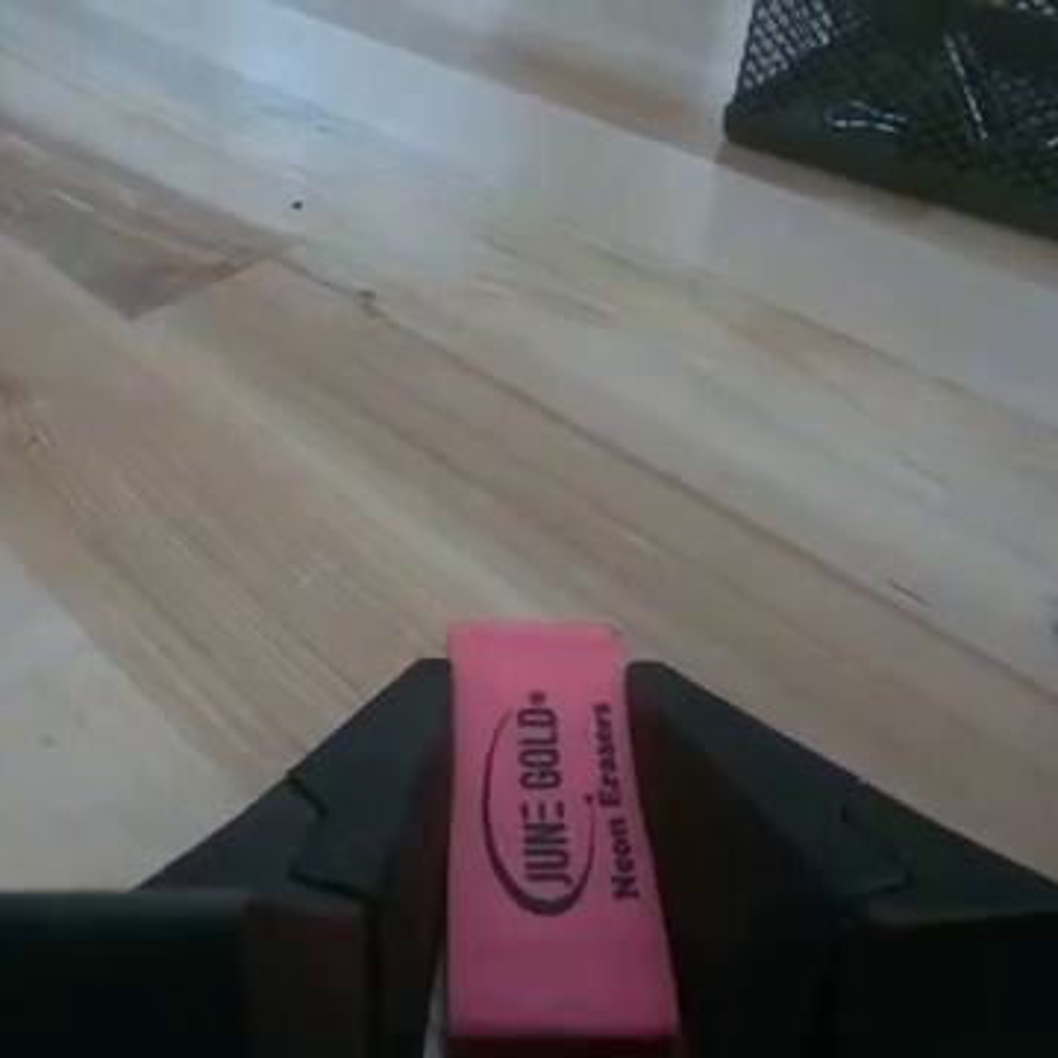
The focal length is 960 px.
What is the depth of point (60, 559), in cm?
11.1
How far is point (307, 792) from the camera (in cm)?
7.3
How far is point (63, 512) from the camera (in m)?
0.116
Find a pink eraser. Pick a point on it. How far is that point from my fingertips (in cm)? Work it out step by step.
Where the fingertips would meet: pixel (542, 695), depth ≈ 10.9 cm
Pink eraser: pixel (559, 974), depth ≈ 7.7 cm
Forward = object depth - fingertip depth = 7.7 - 10.9 = -3.2 cm
Right of the fingertips ≈ -0.2 cm
Down from the fingertips ≈ 1.7 cm
Straight-line distance = √(forward² + right² + down²) = √((-3.2)² + (-0.2)² + 1.7²) = 3.6 cm
